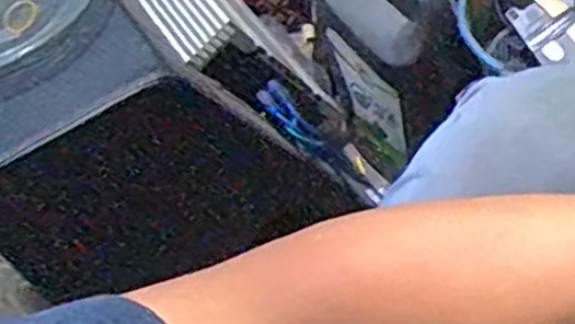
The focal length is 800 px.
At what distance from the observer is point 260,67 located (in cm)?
79.9

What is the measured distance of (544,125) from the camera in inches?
17.02

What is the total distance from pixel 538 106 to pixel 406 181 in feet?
0.296

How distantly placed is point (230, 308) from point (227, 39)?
1.413 ft

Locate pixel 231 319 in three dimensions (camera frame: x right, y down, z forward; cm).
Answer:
(-2.3, 6.8, 36.1)

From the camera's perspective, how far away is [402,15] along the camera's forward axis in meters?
0.826

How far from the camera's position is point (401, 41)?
83.8 centimetres

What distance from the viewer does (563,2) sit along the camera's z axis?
80.0cm

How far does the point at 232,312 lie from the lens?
363 mm

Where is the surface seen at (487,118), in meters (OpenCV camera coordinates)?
(0.115, -0.025, 0.451)

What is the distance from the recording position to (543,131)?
0.432m

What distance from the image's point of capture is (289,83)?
84.9 centimetres

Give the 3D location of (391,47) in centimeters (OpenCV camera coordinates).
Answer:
(11.2, -12.3, 85.0)

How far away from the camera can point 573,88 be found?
1.441ft

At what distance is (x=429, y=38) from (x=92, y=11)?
33.2 centimetres

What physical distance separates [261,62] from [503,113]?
15.28 inches
